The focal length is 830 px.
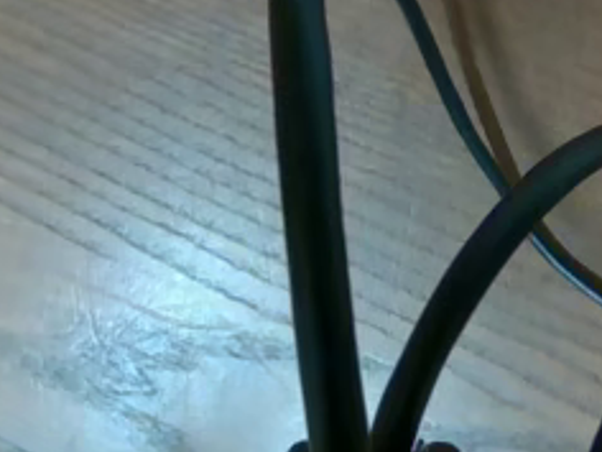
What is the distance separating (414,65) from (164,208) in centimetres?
8.5

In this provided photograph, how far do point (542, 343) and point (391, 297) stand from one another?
4.9 centimetres

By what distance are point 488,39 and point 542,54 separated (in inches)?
0.63

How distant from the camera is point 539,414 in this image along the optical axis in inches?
10.11

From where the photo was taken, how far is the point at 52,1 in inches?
9.47

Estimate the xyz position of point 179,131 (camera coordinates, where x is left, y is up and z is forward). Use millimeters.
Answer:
(35, 28, 246)

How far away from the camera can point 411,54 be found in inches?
9.25

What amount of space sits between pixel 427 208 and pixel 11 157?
0.124 meters

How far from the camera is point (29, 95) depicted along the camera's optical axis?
24.7 centimetres

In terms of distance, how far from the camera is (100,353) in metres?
0.264

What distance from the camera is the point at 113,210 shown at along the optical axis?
0.253m

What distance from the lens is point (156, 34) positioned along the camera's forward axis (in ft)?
0.788

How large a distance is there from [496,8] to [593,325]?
10.0 centimetres

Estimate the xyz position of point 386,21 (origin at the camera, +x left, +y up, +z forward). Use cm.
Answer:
(-2.5, 5.8, 23.3)

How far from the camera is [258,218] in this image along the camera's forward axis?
25.0 centimetres

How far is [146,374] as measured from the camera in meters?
0.265

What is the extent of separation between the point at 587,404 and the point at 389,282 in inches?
2.93

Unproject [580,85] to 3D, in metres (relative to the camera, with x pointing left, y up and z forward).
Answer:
(-0.081, 0.041, 0.232)
